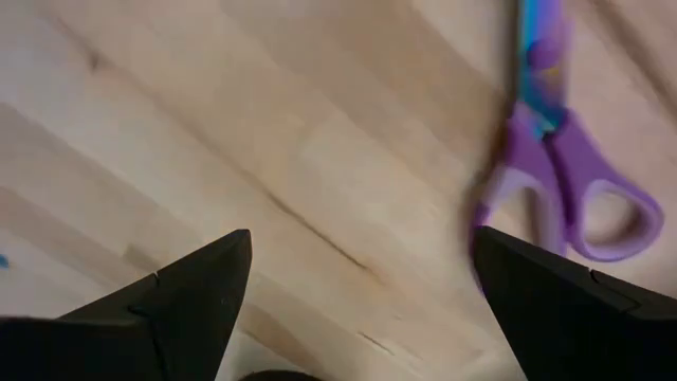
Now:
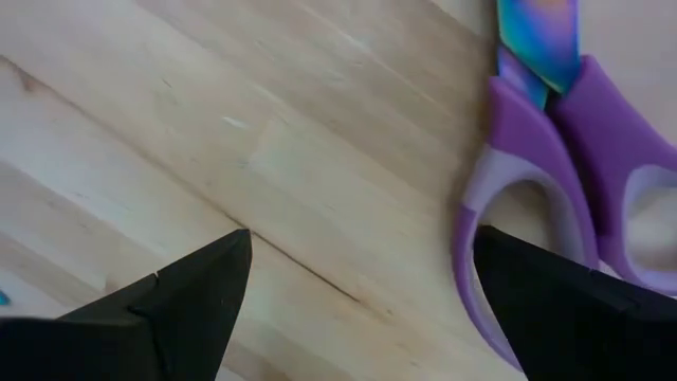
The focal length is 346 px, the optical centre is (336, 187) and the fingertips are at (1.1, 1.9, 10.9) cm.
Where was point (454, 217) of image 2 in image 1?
[468, 212]
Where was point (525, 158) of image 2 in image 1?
[528, 173]
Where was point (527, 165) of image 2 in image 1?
[529, 178]
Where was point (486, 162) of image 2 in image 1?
[499, 175]
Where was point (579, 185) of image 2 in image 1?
[558, 191]
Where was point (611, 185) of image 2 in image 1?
[578, 190]
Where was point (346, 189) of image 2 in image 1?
[374, 181]
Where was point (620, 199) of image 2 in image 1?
[582, 200]
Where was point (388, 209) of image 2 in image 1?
[407, 199]
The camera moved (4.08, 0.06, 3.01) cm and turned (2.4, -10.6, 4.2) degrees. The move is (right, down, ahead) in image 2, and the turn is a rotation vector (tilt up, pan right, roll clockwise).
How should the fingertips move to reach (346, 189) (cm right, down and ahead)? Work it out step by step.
Match in image 1: (374, 181)
Lens distortion: small
Corrected for the turn = (374, 181) rotated by (-2.4, 10.6, -4.2) degrees = (441, 190)
Parallax in x = 441 - 346 = 95 px
Pixels from centre = 441 - 336 = 105 px
Depth = (focal length · move right - pixels from centre · move ahead) / parallax = (346 · 4.08 - 105 · 3.01) / 95 = (1411.68 - 316.05) / 95 = 1095.63 / 95 = 11.5 cm
Right of the camera = (x - centre x) · depth / focal length = (346 - 336) · 11.5 / 346 = 0.3 cm
Down from the camera = (y - centre y) · depth / focal length = (189 - 187) · 11.5 / 346 = 0.1 cm
From the fingertips = (right, down, depth) - fingertips = (0.3, 0.1, 11.5) - (1.1, 1.9, 10.9) = (-0.8, -1.8, 0.6) cm
Between the fingers? maybe
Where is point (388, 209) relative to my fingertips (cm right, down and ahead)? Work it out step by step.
Match in image 1: (407, 199)
Lens distortion: small
Corrected for the turn = (407, 199) rotated by (-2.4, 10.6, -4.2) degrees = (479, 207)
Parallax in x = 479 - 388 = 91 px
Pixels from centre = 479 - 336 = 143 px
Depth = (focal length · move right - pixels from centre · move ahead) / parallax = (346 · 4.08 - 143 · 3.01) / 91 = (1411.68 - 430.43) / 91 = 981.25 / 91 = 10.8 cm
Right of the camera = (x - centre x) · depth / focal length = (388 - 336) · 10.8 / 346 = 1.6 cm
Down from the camera = (y - centre y) · depth / focal length = (209 - 187) · 10.8 / 346 = 0.7 cm
From the fingertips = (right, down, depth) - fingertips = (1.6, 0.7, 10.8) - (1.1, 1.9, 10.9) = (0.5, -1.2, -0.1) cm
Between the fingers? maybe
